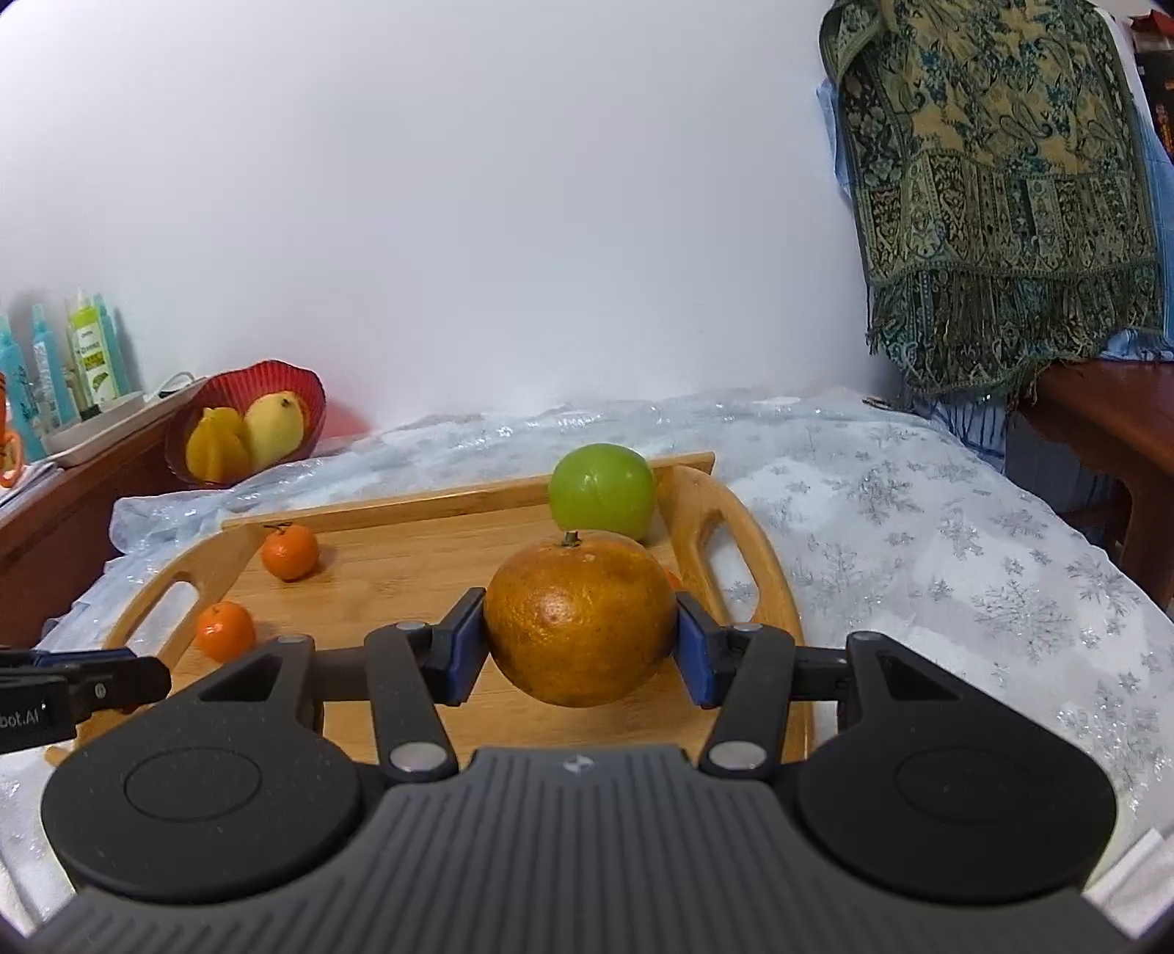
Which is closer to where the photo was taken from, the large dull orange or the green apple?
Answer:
The large dull orange
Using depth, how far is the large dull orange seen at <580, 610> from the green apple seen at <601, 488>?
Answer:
17.2 cm
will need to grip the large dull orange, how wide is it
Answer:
4.4 cm
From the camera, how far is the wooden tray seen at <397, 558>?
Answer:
32.9 cm
